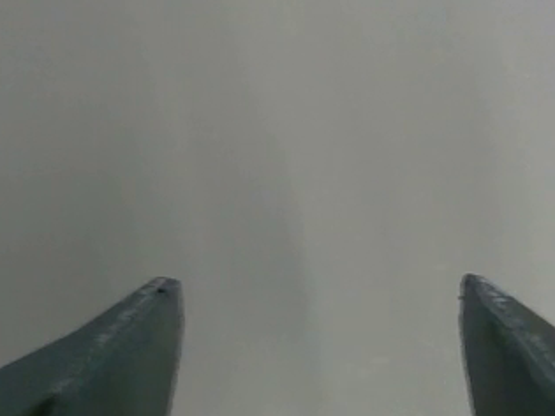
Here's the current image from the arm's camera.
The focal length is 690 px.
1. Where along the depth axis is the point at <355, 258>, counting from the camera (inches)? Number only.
10.9
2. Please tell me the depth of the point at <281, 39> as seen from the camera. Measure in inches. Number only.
11.2
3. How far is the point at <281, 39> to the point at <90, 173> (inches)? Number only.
3.7
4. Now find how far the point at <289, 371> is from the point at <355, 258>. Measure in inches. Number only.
2.0
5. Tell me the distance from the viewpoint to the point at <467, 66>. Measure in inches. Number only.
11.7
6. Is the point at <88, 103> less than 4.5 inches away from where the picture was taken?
No.
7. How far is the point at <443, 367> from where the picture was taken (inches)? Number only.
10.9
